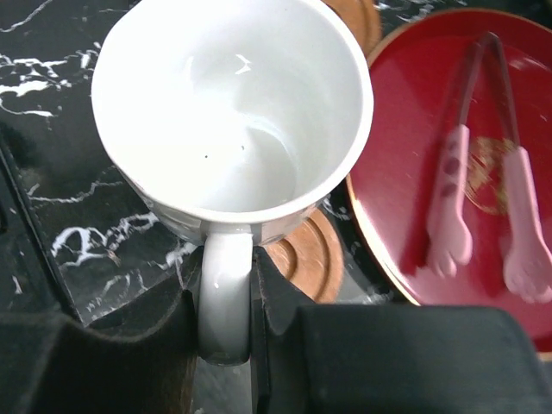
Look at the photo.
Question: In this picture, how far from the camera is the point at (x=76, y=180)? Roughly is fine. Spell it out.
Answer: ten inches

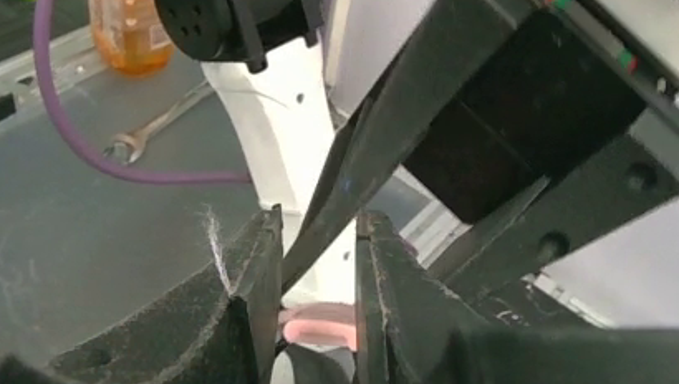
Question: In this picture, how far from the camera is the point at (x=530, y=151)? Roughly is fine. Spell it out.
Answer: eight inches

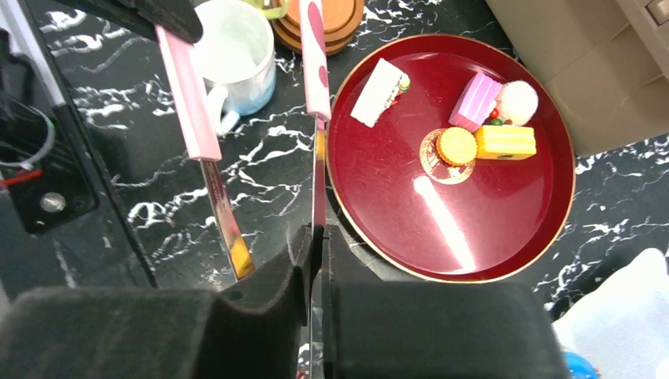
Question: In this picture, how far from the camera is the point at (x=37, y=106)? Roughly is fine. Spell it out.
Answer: fifteen inches

